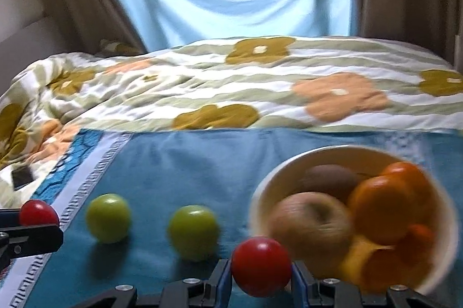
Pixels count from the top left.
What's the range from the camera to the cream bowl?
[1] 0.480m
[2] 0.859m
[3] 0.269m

[3] 0.269m

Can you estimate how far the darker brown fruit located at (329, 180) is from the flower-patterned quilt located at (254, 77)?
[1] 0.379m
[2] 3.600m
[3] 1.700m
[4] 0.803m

[4] 0.803m

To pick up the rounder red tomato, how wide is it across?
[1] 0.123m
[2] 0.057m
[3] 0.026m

[3] 0.026m

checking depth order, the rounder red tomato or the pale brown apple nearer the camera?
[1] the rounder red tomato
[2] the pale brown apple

[1] the rounder red tomato

